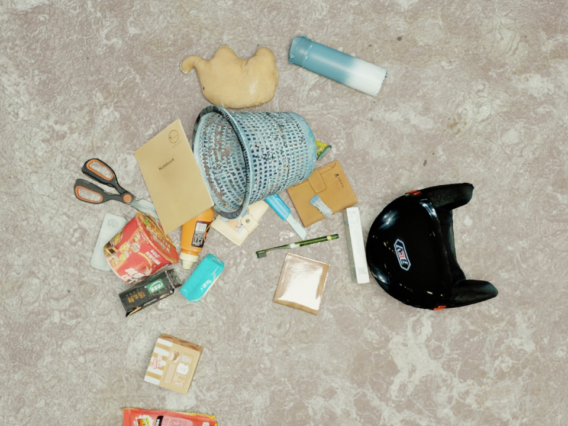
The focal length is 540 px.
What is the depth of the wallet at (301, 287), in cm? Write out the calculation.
Edge pixels: (308, 258), (294, 308)
Physical size across the view ~ 11.4 cm
Size in the image = sqrt((308 - 294)**2 + (308 - 258)**2) = 52 px
Depth = focal length * physical size / size in the image = 540 * 11.4 / 52 = 118.4 cm
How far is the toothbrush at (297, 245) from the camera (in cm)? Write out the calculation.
Edge pixels: (256, 255), (338, 234)
Physical size across the view ~ 18.6 cm
Size in the image = sqrt((338 - 256)**2 + (255 - 234)**2) = 85 px
Depth = focal length * physical size / size in the image = 540 * 18.6 / 85 = 118.2 cm
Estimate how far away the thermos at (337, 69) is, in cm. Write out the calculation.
Edge pixels: (289, 46), (382, 84)
Physical size across the view ~ 21.9 cm
Size in the image = sqrt((382 - 289)**2 + (84 - 46)**2) = 100 px
Depth = focal length * physical size / size in the image = 540 * 21.9 / 100 = 118.3 cm
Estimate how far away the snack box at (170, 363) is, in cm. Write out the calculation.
Edge pixels: (181, 339), (164, 388)
Physical size across the view ~ 10.9 cm
Size in the image = sqrt((181 - 164)**2 + (388 - 339)**2) = 52 px
Depth = focal length * physical size / size in the image = 540 * 10.9 / 52 = 113.2 cm
